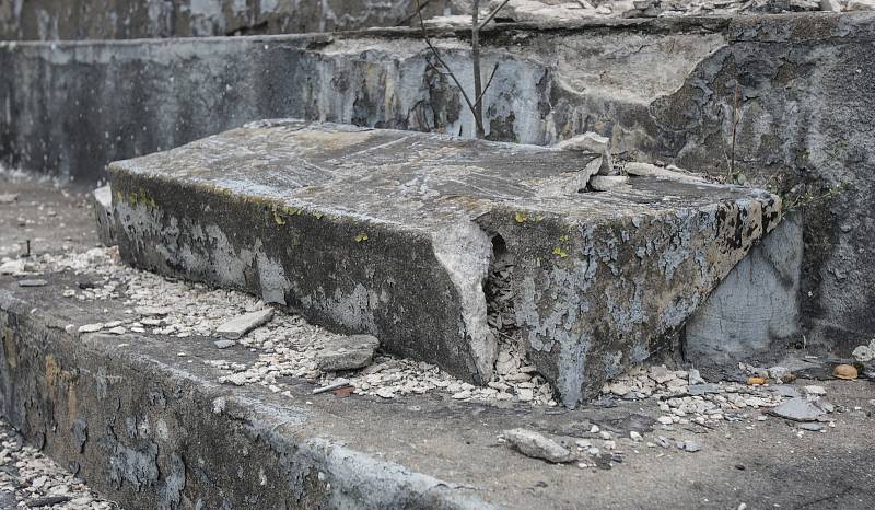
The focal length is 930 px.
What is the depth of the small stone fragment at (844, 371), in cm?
245.1
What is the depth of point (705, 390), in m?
2.27
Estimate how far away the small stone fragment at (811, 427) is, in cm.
210.7
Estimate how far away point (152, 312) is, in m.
2.94
